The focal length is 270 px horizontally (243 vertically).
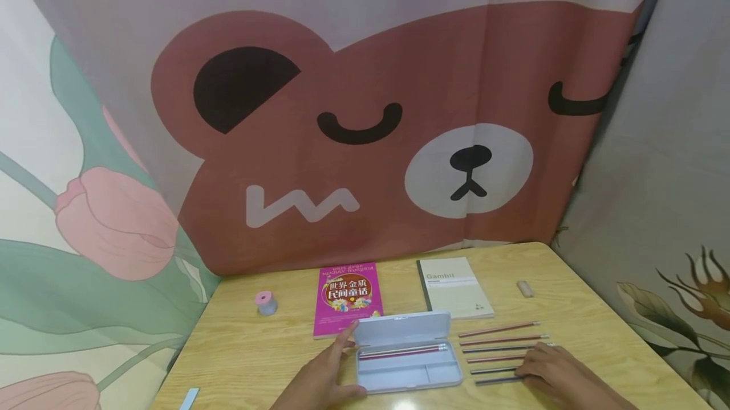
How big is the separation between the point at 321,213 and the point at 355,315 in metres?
0.292

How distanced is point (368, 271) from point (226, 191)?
0.439 meters

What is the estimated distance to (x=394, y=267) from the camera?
79.3 centimetres

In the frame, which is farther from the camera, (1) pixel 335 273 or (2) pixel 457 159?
(1) pixel 335 273

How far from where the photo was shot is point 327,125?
22.81 inches

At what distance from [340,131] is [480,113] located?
317 millimetres

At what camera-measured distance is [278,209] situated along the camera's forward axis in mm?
684

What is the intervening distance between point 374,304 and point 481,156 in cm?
48.7

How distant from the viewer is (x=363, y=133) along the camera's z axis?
60.3 cm

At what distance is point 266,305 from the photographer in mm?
685

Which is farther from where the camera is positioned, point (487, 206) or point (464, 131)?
point (487, 206)

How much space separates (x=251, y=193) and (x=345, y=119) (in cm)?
29.8

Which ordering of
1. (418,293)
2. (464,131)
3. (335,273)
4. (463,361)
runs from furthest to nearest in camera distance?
(335,273)
(418,293)
(464,131)
(463,361)

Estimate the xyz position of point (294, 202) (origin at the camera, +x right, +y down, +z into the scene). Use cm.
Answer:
(-17.2, -0.9, 67.9)

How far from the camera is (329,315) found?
659mm

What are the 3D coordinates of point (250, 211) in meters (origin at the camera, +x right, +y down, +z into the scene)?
(-0.281, 0.019, 0.680)

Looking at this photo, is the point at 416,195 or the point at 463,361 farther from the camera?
the point at 416,195

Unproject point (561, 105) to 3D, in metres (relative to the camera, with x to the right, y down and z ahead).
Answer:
(0.443, -0.247, 0.601)

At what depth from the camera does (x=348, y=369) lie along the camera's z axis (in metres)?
0.554

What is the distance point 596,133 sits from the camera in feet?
2.074

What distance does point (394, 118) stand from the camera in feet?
1.930

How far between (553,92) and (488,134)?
0.513 ft

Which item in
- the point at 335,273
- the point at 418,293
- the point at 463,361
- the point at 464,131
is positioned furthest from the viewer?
the point at 335,273
